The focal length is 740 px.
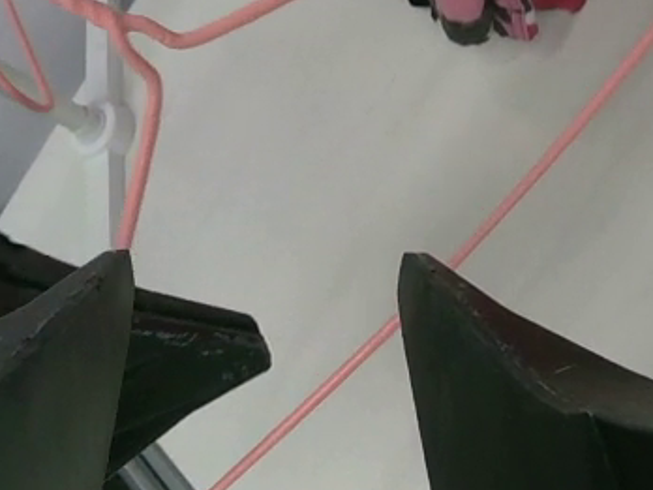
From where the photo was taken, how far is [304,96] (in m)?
0.575

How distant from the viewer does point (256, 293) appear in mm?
552

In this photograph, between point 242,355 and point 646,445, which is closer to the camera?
point 646,445

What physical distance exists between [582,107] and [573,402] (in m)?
0.421

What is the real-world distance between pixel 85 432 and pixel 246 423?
0.421 metres

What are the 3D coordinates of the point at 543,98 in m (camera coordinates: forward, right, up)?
(0.479, 0.139, 0.094)

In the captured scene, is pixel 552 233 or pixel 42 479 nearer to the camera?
pixel 42 479

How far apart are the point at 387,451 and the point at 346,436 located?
0.097ft

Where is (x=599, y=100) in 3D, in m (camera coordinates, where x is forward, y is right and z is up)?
(0.447, 0.162, 0.086)

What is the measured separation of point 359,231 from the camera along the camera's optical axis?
52.1 centimetres

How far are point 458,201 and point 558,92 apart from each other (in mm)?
92

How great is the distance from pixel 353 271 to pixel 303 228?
5.5 centimetres

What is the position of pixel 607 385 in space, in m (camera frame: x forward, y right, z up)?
(0.087, 0.031, -0.016)

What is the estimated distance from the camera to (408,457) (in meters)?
0.467

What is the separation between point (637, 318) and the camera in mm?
424

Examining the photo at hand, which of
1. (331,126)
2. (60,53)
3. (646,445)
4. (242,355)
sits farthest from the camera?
(60,53)

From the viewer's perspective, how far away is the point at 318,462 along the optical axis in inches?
19.46

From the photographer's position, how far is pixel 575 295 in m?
0.442

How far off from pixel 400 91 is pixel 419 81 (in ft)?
0.049

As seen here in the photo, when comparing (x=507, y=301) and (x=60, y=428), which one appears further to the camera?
(x=507, y=301)

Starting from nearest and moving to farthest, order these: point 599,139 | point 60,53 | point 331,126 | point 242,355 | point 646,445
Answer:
point 646,445, point 242,355, point 599,139, point 331,126, point 60,53

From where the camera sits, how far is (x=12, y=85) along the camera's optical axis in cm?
55.6

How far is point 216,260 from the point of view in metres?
0.578
